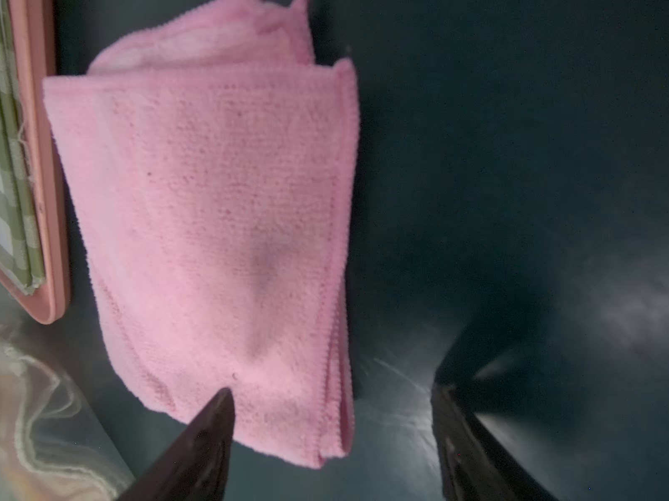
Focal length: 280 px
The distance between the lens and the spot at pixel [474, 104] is 2.8 inches.
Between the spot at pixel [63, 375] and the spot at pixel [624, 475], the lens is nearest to the spot at pixel [624, 475].
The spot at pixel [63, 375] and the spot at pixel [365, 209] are 13.4 inches apart.
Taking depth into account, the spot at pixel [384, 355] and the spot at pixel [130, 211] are 4.4 inches apart.
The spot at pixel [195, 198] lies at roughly 3.7 inches from the camera.
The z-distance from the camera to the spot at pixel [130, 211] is 4.3 inches.
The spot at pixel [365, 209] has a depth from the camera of 3.6 inches.
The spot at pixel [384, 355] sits 4.0 inches from the camera.
